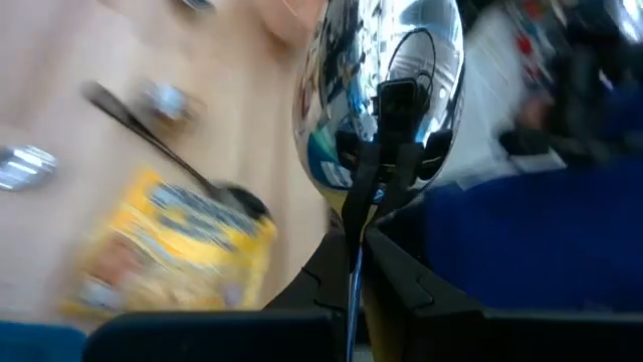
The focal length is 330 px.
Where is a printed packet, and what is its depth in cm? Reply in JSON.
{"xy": [175, 257], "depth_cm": 25.4}
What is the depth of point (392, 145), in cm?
8.2
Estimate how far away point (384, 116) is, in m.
0.081
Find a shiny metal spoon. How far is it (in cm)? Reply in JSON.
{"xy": [27, 165], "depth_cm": 23.1}
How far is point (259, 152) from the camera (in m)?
0.399
